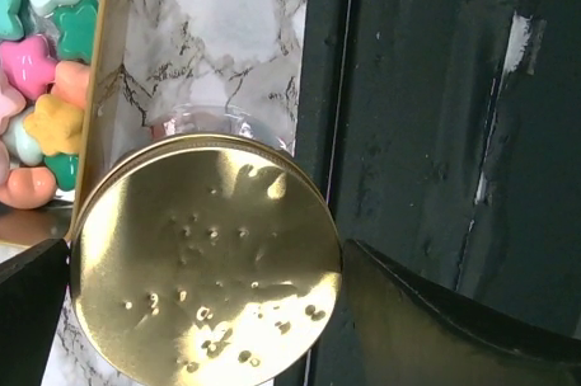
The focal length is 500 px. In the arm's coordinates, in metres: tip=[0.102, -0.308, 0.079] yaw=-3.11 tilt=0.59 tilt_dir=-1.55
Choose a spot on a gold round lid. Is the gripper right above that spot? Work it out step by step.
Gold round lid: pixel (207, 263)
Where the gripper would land: (200, 251)
Error right in the picture ≈ 0.002 m
Error up in the picture ≈ -0.003 m
Picture right, in the arm's axes = (cos(yaw), sin(yaw)) = (cos(-3.11), sin(-3.11)) = (-1.000, -0.032)
Picture up, in the arm's axes = (-sin(yaw), cos(yaw)) = (0.032, -1.000)
Move = error right × picture right + error up × picture up = 0.002 × (-1.000, -0.032) + (-0.003) × (0.032, -1.000) = (-0.002, 0.003) m
Goal = tip + move = (0.102, -0.308) + (-0.002, 0.003) = (0.100, -0.305) m
Length of the move = √((-0.002)² + 0.003²) = 0.004 m
Lined up (within 0.02 m)? 0.004 < 0.02, so yes
